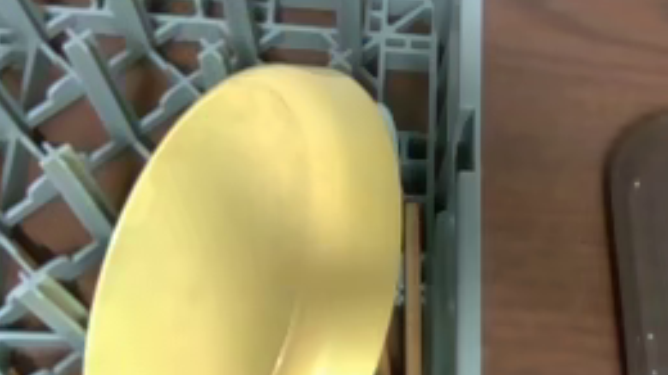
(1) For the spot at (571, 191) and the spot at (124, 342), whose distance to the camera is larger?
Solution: the spot at (571, 191)
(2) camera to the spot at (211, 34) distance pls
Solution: 47.0 cm
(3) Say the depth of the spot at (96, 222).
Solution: 39.4 cm
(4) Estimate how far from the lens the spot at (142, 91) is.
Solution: 46.0 cm
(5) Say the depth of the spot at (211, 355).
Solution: 27.9 cm
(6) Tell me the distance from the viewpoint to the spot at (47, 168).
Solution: 35.1 cm
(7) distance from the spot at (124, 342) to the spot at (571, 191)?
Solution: 23.8 cm
